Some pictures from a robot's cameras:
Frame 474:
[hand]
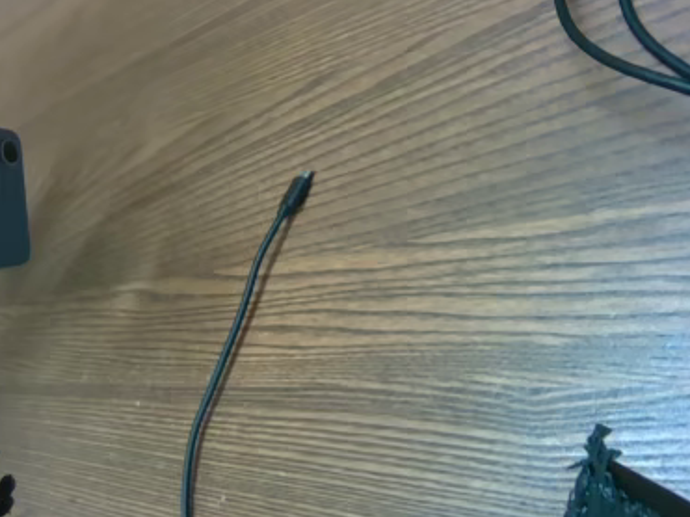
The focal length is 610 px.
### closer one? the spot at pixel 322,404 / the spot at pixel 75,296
the spot at pixel 322,404

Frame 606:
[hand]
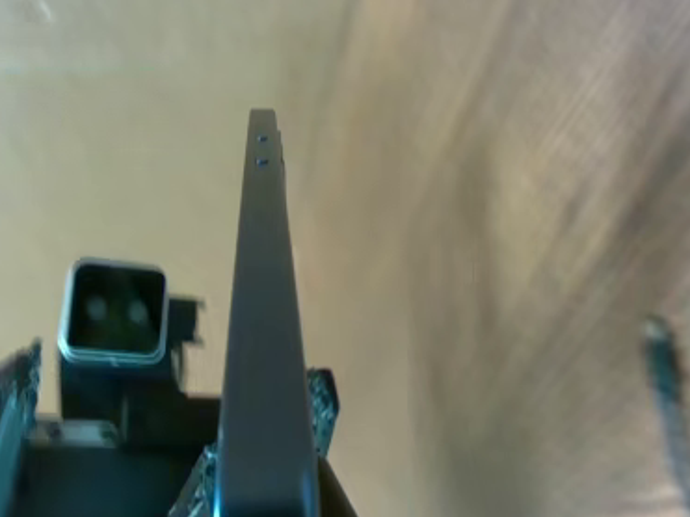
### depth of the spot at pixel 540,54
approximately 302 mm

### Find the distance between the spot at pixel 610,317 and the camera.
approximately 286 mm

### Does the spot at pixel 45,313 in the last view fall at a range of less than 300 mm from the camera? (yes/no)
no

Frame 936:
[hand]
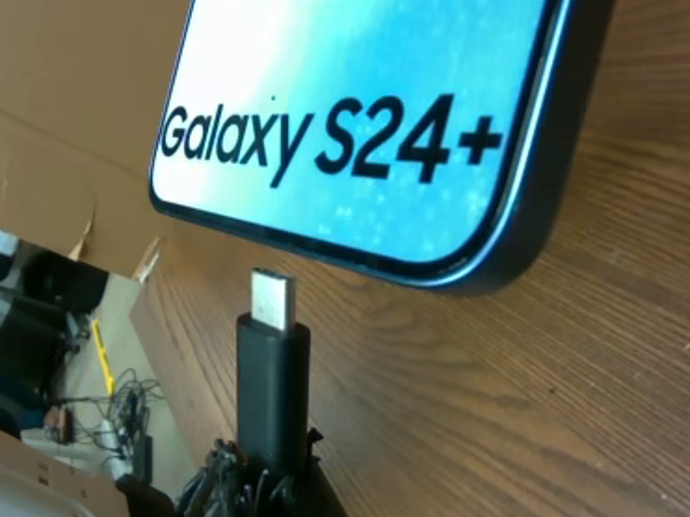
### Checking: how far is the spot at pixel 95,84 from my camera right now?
approximately 781 mm

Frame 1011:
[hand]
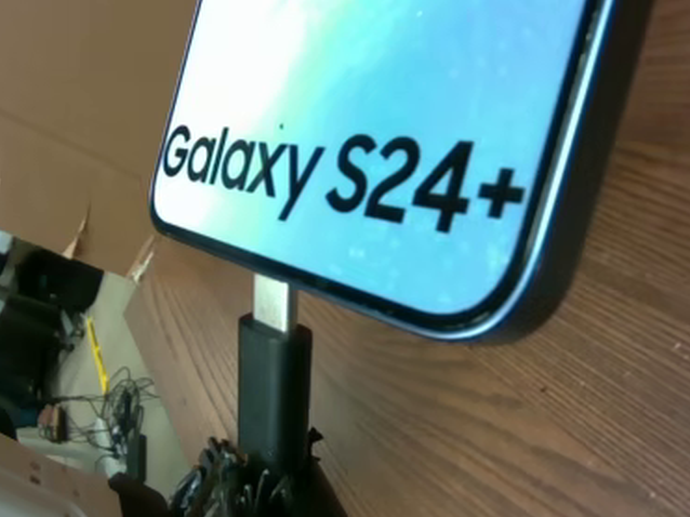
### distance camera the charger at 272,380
approximately 88 mm

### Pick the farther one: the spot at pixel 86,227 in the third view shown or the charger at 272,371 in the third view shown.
the spot at pixel 86,227 in the third view shown

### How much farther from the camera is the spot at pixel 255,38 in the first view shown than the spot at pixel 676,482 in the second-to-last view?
133 mm

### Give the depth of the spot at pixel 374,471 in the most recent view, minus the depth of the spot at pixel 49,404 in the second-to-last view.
-2953 mm

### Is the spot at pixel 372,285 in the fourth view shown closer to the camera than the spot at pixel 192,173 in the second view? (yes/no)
yes

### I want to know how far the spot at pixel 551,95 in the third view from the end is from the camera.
approximately 299 mm

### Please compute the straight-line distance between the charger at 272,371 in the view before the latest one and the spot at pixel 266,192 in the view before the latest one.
approximately 25 mm

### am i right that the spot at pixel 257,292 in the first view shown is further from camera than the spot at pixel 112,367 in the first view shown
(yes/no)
no

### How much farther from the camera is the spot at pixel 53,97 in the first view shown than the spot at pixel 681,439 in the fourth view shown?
292 mm

